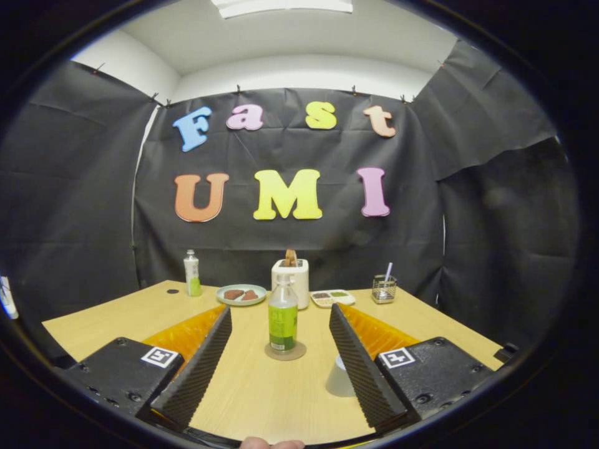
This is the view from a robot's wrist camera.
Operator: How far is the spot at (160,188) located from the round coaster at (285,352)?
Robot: roughly 107.5 cm
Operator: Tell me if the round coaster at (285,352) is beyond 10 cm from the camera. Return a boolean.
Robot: true
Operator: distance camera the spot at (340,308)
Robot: roughly 13.3 cm
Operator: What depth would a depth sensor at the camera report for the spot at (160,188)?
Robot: roughly 89.8 cm
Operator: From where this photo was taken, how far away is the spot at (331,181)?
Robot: roughly 97.6 cm
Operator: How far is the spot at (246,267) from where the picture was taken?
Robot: roughly 92.9 cm
